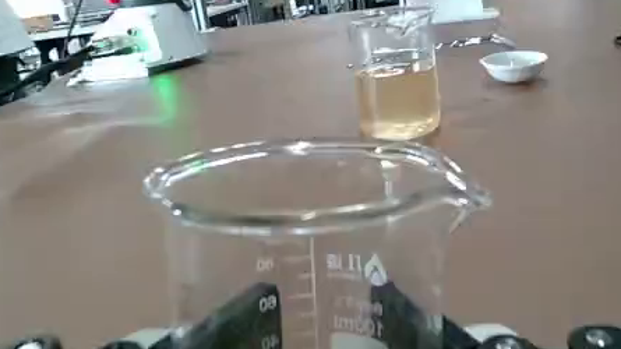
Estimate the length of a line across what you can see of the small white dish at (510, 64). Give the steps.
Real size ≈ 5.8 cm
Opposite edges: (484, 67), (543, 67)
Apparent size = 543 − 484 = 59 px
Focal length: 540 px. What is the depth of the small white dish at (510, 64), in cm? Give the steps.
Depth = focal length × real size / apparent size = 540 × 5.8 / 59 = 53.1 cm
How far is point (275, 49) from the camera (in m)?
1.04
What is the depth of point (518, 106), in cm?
49.0
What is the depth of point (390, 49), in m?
0.43
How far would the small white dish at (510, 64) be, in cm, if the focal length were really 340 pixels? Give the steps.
Depth = focal length × real size / apparent size = 340 × 5.8 / 59 = 33.4 cm
